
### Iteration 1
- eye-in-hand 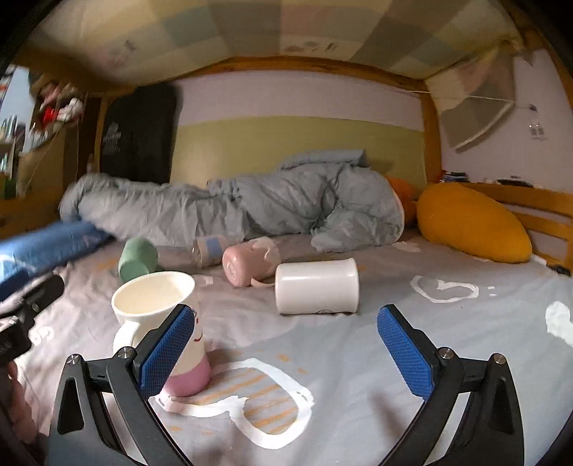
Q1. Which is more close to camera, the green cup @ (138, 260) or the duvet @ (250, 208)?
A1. The green cup

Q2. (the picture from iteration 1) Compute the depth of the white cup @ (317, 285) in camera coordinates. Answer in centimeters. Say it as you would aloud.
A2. Twenty-eight centimetres


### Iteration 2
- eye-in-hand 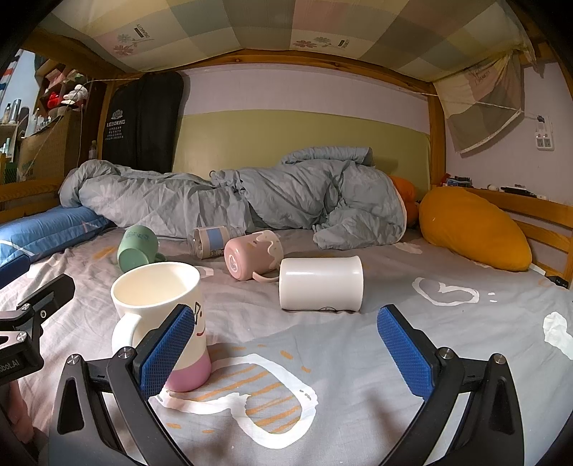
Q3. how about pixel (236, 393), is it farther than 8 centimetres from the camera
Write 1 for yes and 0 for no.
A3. 1

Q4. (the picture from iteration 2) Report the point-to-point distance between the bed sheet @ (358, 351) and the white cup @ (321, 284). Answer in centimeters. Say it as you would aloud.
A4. Ten centimetres

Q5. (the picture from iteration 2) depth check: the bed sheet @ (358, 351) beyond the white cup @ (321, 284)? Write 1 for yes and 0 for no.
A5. 0

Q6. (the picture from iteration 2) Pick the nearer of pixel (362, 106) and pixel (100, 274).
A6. Pixel (100, 274)

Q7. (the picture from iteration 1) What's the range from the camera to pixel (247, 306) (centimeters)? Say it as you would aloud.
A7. Thirty-three centimetres

